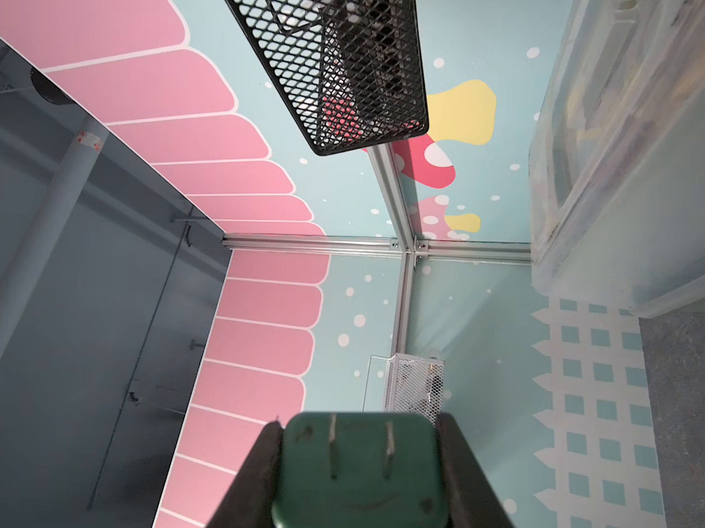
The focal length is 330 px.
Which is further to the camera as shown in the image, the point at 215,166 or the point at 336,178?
the point at 215,166

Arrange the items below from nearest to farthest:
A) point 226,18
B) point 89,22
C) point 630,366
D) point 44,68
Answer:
point 226,18, point 89,22, point 44,68, point 630,366

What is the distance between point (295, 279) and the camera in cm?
86.8

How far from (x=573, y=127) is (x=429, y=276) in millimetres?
520

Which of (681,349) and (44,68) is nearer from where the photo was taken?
(681,349)

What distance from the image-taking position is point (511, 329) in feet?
2.23

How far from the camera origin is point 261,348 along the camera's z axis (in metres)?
0.82

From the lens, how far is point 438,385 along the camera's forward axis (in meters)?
0.54

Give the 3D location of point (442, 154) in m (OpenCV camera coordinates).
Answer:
(0.139, -0.160, 0.508)

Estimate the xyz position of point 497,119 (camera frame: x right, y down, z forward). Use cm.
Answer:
(19.2, -17.7, 43.1)

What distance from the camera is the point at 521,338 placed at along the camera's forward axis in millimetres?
669

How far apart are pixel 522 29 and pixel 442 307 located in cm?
51.5

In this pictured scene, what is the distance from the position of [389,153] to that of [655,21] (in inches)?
13.15

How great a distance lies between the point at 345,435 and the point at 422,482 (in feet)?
0.07

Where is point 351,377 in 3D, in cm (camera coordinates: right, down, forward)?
(-0.3, 23.8, 73.6)

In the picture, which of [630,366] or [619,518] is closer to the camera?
[619,518]

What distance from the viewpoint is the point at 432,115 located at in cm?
44.4

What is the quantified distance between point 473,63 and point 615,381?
0.59m

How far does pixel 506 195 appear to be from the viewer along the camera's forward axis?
1.867 feet

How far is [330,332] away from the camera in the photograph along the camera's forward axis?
0.79 m

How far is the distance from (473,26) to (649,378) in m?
0.56

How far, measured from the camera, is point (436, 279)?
0.76m

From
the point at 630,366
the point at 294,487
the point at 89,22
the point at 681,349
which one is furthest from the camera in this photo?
the point at 630,366
